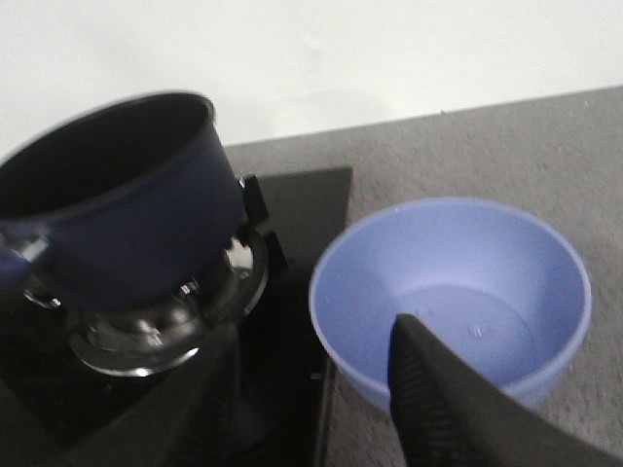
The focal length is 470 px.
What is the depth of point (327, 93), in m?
0.583
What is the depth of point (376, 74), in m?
0.564
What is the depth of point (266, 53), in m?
0.558
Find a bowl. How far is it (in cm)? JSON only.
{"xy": [453, 293], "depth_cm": 33.7}
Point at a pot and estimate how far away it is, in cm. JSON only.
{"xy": [137, 215], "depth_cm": 28.4}
